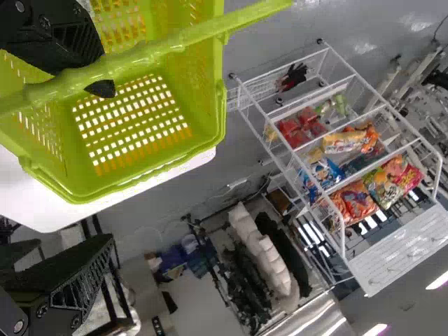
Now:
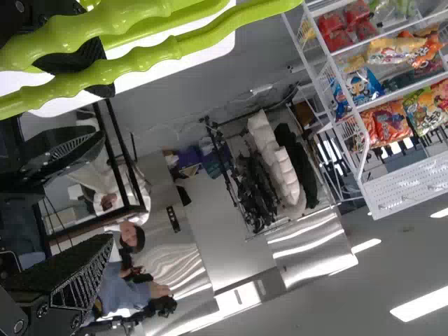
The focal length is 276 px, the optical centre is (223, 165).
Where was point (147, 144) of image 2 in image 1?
[129, 250]
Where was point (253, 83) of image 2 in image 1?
[229, 178]
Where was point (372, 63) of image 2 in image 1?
[329, 153]
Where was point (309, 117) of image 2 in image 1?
[285, 204]
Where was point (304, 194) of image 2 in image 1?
[295, 282]
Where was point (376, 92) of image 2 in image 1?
[338, 176]
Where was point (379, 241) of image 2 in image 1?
[385, 326]
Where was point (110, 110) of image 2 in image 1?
[95, 219]
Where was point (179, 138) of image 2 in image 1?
[162, 238]
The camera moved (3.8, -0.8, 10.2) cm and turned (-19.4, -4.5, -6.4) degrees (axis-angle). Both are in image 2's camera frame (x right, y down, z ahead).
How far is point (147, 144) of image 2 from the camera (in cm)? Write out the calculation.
In image 1: (129, 250)
Lens distortion: small
Corrected for the turn = (129, 250) rotated by (19.4, 4.5, 6.4) degrees = (153, 144)
Shift in x = 153 - 147 = 6 px, too small to triangulate
Estimated depth ≈ 349.2 cm
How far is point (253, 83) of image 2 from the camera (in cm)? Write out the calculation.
In image 1: (229, 178)
Lens distortion: small
Corrected for the turn = (229, 178) rotated by (19.4, 4.5, 6.4) degrees = (256, 84)
Shift in x = 256 - 253 = 3 px, too small to triangulate
Estimated depth ≈ 294.5 cm
